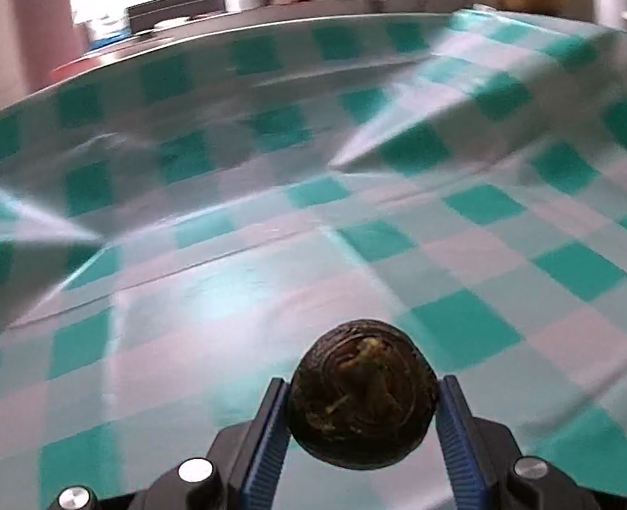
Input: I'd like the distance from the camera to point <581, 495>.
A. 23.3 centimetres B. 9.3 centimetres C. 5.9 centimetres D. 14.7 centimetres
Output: C
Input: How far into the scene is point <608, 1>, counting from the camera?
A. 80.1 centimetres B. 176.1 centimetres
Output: A
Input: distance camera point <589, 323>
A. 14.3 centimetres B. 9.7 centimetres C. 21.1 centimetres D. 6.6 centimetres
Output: C
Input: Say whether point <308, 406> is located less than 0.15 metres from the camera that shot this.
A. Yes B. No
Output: A
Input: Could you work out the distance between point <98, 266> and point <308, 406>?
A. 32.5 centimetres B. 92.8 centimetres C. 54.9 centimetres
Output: A
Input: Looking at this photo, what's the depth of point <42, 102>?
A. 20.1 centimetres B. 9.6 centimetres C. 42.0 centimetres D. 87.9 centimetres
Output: C
